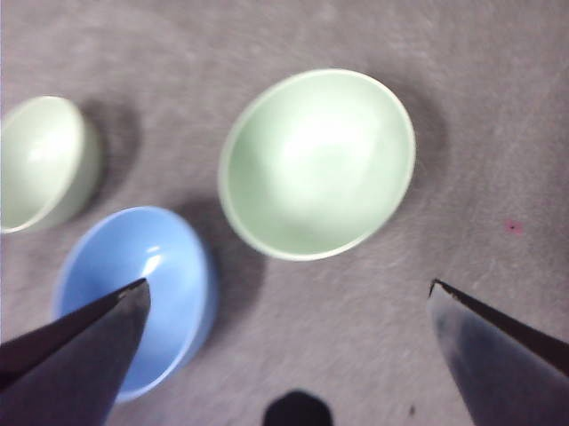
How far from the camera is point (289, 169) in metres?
0.333

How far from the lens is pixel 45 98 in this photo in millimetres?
395

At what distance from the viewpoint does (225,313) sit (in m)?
0.326

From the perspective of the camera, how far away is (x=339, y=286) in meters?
0.297

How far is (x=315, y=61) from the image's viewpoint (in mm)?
355

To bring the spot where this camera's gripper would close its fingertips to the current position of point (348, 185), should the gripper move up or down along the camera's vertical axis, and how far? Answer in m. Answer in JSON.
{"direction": "up", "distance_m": 0.046}

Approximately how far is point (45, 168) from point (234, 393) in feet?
1.030

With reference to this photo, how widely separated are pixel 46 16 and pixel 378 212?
0.539 m

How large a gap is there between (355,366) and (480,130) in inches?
7.42

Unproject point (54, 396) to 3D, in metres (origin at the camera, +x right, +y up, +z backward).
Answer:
(-0.050, -0.039, -0.085)

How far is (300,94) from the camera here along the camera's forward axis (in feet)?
0.985

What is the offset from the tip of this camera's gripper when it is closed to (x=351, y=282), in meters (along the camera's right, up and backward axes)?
(0.044, -0.026, -0.160)

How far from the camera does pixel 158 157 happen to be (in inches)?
15.54

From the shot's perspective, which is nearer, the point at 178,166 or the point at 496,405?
the point at 496,405

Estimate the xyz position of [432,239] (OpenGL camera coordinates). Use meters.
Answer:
(0.098, -0.019, -0.281)

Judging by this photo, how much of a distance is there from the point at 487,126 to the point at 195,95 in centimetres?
26.6

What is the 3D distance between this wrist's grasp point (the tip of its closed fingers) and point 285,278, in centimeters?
18.3

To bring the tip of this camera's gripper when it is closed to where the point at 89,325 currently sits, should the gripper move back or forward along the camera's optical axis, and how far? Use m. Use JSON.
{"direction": "back", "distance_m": 0.038}

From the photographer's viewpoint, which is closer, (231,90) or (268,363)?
(268,363)

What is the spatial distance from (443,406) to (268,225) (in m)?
0.165

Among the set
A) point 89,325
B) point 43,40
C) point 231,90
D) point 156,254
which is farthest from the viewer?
point 43,40

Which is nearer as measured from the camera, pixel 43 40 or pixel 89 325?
pixel 89 325

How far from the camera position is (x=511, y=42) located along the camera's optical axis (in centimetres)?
29.5

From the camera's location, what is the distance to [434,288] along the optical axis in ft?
0.431

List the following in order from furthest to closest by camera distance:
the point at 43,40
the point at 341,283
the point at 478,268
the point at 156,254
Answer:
the point at 43,40, the point at 156,254, the point at 341,283, the point at 478,268

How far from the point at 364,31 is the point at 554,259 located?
231mm

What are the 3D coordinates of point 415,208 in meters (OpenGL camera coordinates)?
(0.090, 0.003, -0.291)
